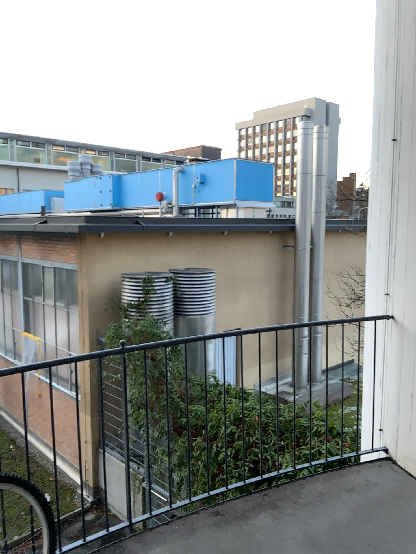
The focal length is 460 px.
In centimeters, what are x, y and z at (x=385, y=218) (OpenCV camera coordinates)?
(128, -37, 331)

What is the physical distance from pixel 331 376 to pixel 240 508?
1042 mm

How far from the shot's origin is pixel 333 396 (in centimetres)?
316

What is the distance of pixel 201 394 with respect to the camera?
8.93 feet

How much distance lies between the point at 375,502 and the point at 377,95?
8.87 ft

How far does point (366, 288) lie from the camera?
3.54m

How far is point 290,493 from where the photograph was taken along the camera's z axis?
283 cm

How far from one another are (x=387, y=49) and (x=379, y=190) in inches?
37.8

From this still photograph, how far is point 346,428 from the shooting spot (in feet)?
10.5

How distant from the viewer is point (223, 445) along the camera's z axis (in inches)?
112

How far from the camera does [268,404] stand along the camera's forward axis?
2.95 metres

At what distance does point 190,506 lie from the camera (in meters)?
2.69

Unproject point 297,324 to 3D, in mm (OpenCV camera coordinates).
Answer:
(573, 344, 2961)

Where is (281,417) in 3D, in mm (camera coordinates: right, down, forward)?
(483, 952, 3004)

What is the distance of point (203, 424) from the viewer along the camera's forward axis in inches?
109
